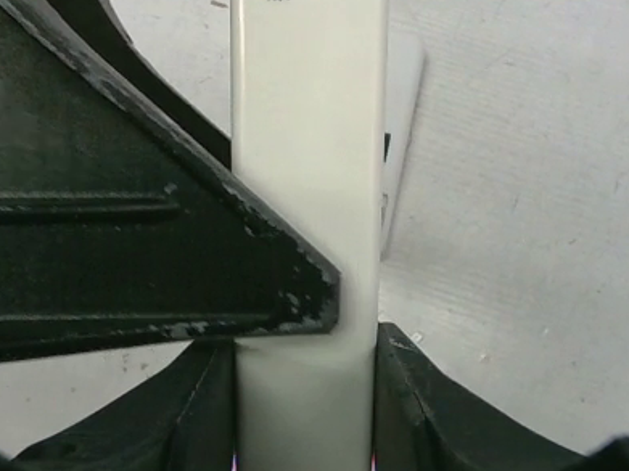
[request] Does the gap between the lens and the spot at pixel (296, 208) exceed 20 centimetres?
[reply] No.
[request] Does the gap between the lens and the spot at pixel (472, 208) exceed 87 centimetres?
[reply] No.
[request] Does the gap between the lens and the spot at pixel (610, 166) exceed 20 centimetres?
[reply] Yes.
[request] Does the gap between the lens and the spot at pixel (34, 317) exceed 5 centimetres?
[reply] Yes.
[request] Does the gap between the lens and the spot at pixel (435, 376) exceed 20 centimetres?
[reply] No.
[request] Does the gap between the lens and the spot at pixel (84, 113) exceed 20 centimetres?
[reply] No.
